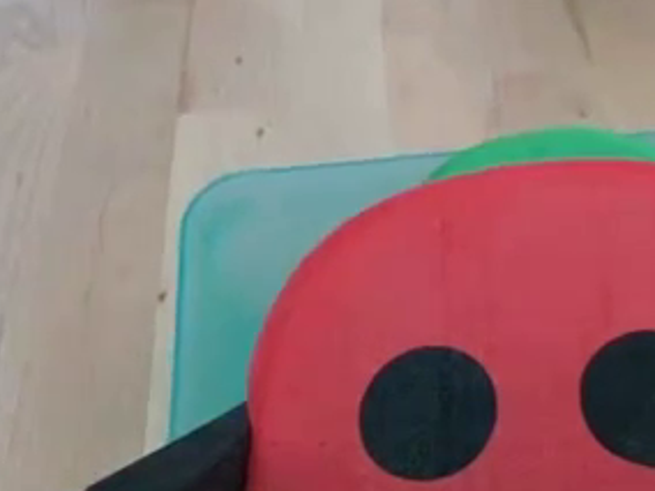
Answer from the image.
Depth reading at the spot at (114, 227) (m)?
0.318
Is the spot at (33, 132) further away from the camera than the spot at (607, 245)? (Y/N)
Y.
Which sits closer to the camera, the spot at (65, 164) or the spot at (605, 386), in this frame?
spot at (605, 386)
